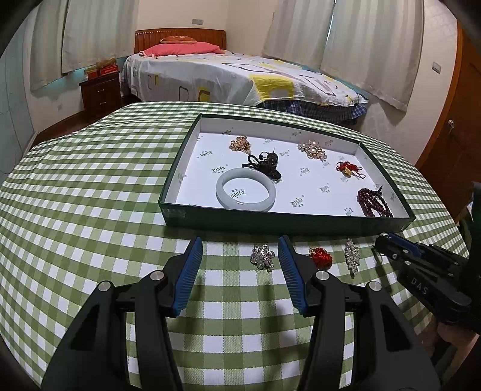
(1) Toward the long crystal brooch located at x=352, y=256: must the black pendant shift left or right in the frame?
Solution: right
(2) Toward the black pendant: does the red knot charm go closer to the camera or farther from the camera?
Solution: farther
(3) Toward which side of the image, left or right, must the red knot charm move to be horizontally centred?
Solution: left
